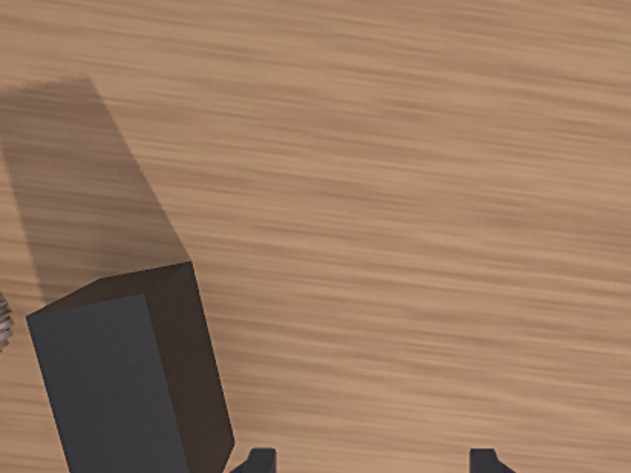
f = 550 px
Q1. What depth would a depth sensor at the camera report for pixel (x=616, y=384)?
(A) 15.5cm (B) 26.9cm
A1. (B)

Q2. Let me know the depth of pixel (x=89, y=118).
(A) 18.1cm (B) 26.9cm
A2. (B)

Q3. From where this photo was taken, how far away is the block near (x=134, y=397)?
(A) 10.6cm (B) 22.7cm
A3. (B)

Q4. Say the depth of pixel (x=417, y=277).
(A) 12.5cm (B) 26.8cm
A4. (B)

